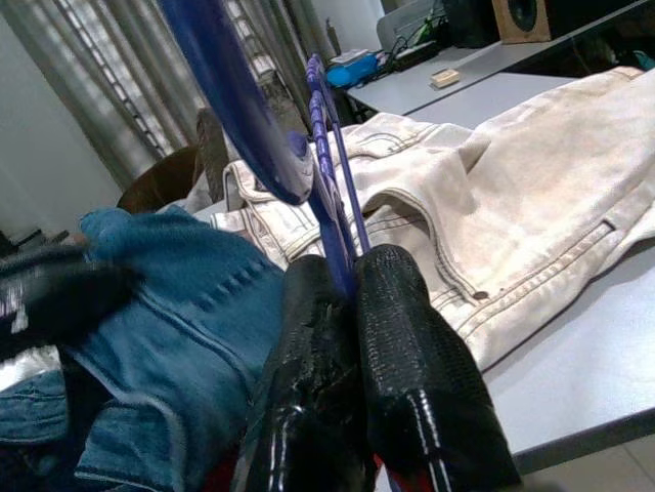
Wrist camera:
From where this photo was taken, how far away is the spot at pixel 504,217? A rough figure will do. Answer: Close to 11 in.
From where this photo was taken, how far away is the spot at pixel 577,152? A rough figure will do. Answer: Close to 11 in.
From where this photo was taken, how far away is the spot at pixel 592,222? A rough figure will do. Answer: Close to 10 in.
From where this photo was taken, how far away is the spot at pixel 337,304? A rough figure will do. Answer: Close to 3 in.
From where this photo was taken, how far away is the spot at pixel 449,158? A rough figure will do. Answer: Close to 11 in.
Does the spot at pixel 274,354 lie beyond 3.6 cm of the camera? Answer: yes
